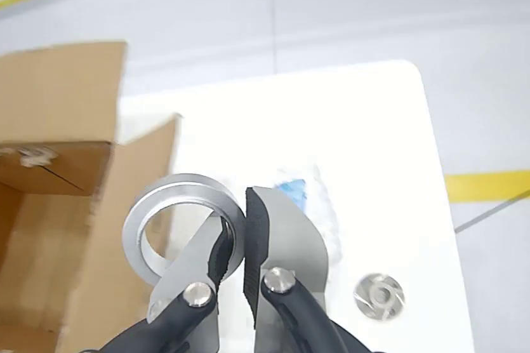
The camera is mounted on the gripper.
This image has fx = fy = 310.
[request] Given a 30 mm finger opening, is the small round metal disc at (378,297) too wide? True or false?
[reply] true
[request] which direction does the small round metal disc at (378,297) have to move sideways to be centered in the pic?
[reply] left
